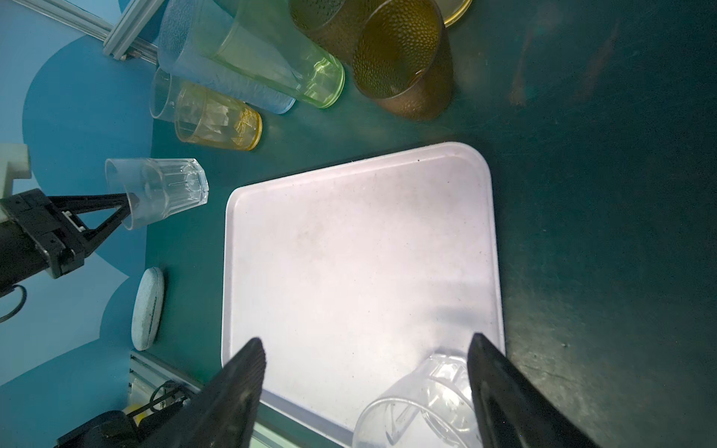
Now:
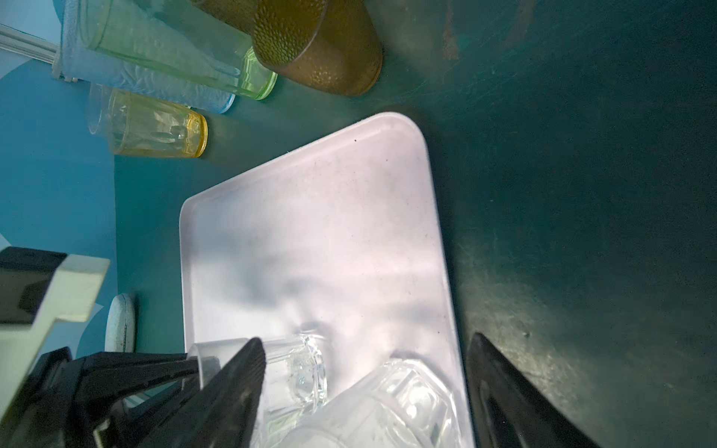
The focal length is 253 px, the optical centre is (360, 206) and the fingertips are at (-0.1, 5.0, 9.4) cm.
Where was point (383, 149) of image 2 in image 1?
[445, 172]
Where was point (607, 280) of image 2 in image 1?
[640, 308]
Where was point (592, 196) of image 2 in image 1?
[635, 239]
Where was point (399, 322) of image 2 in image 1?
[446, 323]
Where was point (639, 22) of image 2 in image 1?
[693, 103]
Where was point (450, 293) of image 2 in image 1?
[501, 305]
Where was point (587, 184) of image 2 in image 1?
[632, 229]
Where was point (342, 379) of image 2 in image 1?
[383, 368]
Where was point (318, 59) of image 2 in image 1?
[413, 95]
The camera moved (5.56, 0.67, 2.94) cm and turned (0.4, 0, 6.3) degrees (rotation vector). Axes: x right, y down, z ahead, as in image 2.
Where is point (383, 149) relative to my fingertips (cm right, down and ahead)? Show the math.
Same point in image 1: (445, 172)
Lens distortion: small
Without the rotation = (445, 172) rotated by (-0.4, 0, -6.3) degrees = (441, 165)
Parallax in x = 441 - 383 = 58 px
Pixels from centre = 441 - 360 = 81 px
Depth = (focal length * move right - pixels from centre * move ahead) / parallax = (253 * 5.56 - 81 * 2.94) / 58 = (1406.68 - 238.14) / 58 = 1168.54 / 58 = 20.1 cm
Right of the camera: about 1.8 cm
Down from the camera: about -4.2 cm
From the fingertips = (right, down, depth) - fingertips = (1.8, -4.2, 20.1) - (-0.1, 5.0, 9.4) = (1.9, -9.2, 10.7) cm
Would closing now pinch that exact spot? no
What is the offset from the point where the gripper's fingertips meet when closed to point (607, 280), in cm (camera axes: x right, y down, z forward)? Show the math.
Same point in image 1: (640, 308)
Lens distortion: small
Without the rotation = (640, 308) rotated by (-0.4, 0, -6.3) degrees = (650, 279)
Parallax in x = 650 - 607 = 43 px
Pixels from centre = 650 - 360 = 290 px
Depth = (focal length * move right - pixels from centre * move ahead) / parallax = (253 * 5.56 - 290 * 2.94) / 43 = (1406.68 - 852.6) / 43 = 554.08 / 43 = 12.9 cm
Right of the camera: about 12.6 cm
Down from the camera: about 3.6 cm
From the fingertips = (right, down, depth) - fingertips = (12.6, 3.6, 12.9) - (-0.1, 5.0, 9.4) = (12.7, -1.4, 3.5) cm
Would closing now pinch that exact spot? no
